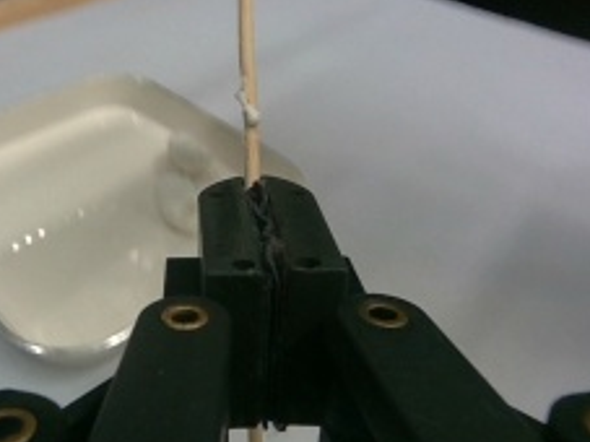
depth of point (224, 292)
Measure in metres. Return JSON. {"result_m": 0.080}
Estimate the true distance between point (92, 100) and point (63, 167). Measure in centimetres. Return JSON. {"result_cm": 5.4}
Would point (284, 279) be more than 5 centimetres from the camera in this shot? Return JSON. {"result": true}
